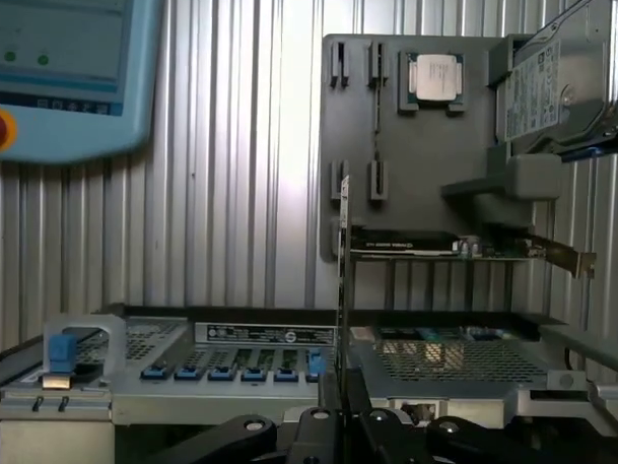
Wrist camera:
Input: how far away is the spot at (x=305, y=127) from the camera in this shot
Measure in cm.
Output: 38.9cm
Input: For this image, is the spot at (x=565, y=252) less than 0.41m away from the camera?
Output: Yep
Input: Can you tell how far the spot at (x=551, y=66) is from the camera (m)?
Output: 0.298m
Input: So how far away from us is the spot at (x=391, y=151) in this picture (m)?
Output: 0.385m
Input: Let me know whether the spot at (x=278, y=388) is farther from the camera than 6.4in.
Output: Yep
